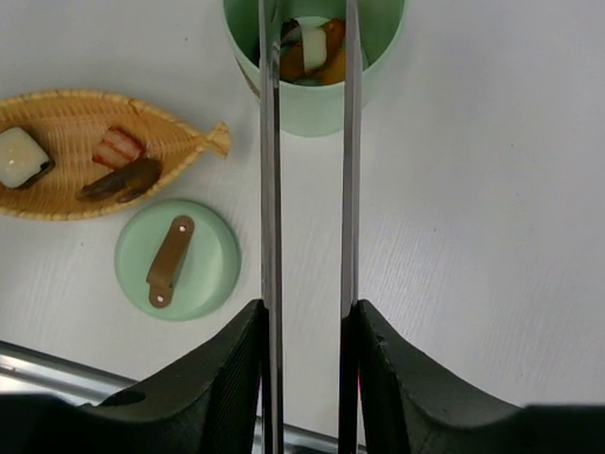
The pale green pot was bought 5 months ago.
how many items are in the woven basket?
There are three items in the woven basket.
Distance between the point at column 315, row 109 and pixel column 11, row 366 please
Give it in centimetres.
36.4 centimeters
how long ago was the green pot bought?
5 months ago
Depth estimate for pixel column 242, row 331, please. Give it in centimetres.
10.9 centimeters
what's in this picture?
A gripper is over a white surface with a pale green pot holding some small items, a matching lid with a brown handle, and a tan woven basket with a few small items in it.
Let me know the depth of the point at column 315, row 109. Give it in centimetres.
30.5 centimeters
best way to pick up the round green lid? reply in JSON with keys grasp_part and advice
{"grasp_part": "brown strap handle", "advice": "close the fingers across the strap's narrow width and lift straight up"}
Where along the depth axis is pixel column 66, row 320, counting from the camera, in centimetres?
42.1 centimeters
